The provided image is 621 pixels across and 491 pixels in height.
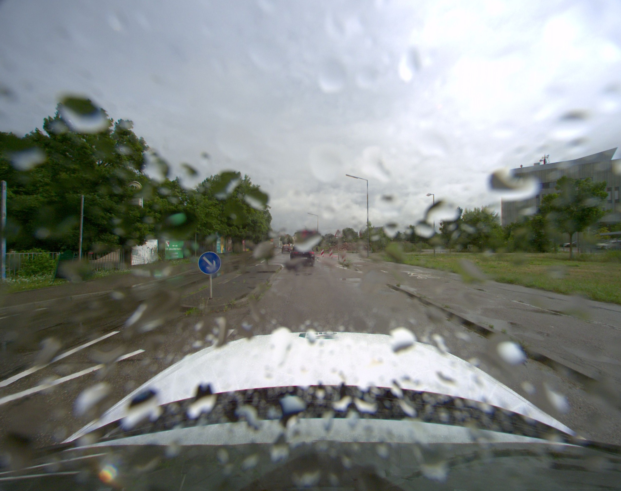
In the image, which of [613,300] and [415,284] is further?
[415,284]

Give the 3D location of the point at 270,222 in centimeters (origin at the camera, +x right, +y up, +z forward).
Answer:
(-1290, 616, 6724)

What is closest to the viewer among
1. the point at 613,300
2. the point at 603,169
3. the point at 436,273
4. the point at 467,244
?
the point at 613,300

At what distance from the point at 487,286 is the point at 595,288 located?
2.24 metres

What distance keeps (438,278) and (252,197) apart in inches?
1301

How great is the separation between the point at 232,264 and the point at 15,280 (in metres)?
9.74

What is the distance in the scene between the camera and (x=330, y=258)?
19.8 m

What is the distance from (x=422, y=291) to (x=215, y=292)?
6016 millimetres

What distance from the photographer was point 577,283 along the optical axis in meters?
6.94

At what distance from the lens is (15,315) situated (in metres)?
5.75

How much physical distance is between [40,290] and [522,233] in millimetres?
54109

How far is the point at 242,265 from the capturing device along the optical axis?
643cm

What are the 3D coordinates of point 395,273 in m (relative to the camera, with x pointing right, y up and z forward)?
(3.92, -1.40, 11.31)

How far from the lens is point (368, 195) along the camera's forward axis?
2501cm

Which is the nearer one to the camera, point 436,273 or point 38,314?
point 38,314

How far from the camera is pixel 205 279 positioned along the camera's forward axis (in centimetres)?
626

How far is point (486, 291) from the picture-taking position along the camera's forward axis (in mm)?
6585

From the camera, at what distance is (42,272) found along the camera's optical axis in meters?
10.2

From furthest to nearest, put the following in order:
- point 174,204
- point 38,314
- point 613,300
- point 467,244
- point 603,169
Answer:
point 603,169
point 467,244
point 174,204
point 38,314
point 613,300

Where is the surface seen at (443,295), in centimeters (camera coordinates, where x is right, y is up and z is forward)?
(356, -139, 643)

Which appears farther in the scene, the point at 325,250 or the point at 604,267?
the point at 325,250

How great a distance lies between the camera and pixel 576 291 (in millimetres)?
6015

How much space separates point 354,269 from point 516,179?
88.5 meters
